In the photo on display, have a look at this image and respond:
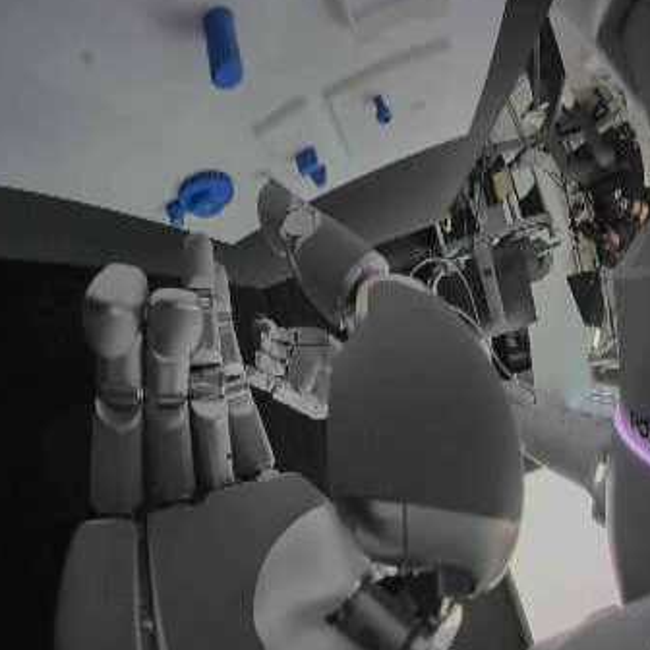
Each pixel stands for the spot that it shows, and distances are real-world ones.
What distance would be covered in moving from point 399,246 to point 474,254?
404mm

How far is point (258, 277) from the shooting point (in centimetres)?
70.0

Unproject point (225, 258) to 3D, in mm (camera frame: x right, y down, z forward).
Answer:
(-192, -105, 472)

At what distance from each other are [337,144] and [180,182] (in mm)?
165

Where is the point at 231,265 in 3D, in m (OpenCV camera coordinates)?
(-0.201, -0.103, 0.529)

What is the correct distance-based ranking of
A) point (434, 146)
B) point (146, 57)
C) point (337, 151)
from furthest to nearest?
1. point (434, 146)
2. point (337, 151)
3. point (146, 57)

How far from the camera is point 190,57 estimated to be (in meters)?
0.11

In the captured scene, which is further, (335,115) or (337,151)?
(337,151)

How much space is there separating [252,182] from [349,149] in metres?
0.11

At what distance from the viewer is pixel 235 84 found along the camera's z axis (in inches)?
3.82

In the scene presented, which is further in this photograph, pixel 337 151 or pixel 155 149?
pixel 337 151

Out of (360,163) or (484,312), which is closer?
(360,163)

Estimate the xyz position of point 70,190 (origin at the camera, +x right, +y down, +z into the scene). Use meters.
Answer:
(-0.219, -0.098, 0.142)

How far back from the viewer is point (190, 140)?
0.17 metres

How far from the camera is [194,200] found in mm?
236

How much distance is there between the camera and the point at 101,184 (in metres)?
0.16

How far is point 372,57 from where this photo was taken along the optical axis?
15.8 centimetres

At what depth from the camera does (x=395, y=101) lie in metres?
0.20

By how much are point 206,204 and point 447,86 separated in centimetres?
26.6

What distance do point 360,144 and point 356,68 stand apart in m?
0.09

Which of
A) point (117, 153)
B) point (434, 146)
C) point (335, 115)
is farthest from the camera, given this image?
point (434, 146)

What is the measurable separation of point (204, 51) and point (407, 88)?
168mm

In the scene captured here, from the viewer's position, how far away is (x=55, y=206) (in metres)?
0.14
